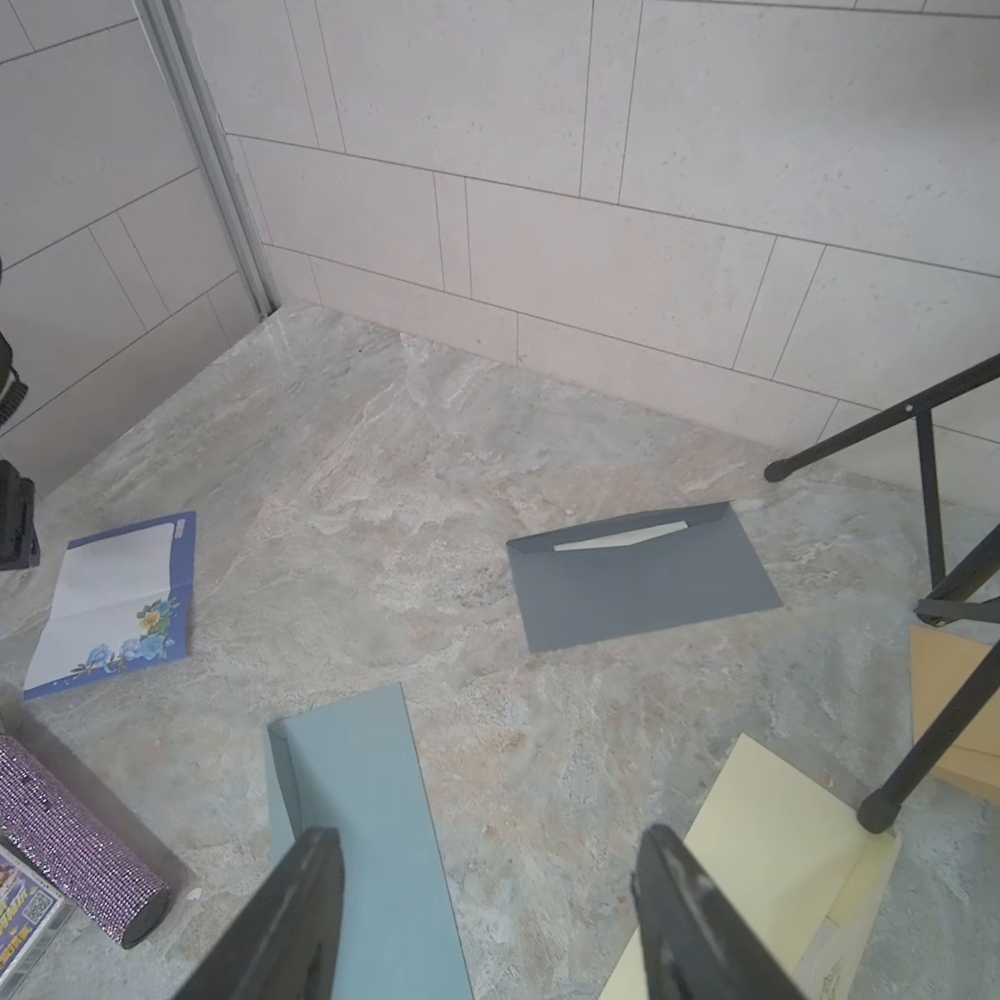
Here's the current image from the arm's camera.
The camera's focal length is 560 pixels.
side shift to align with the cream envelope at (772, 847) - Right by 19.3cm
the teal envelope at (368, 831) left or right of hand - Left
fingertip advance needed to reach the cream envelope at (772, 847) - 18.8cm
the teal envelope at (368, 831) approach-axis distance ahead of gripper - 20.5cm
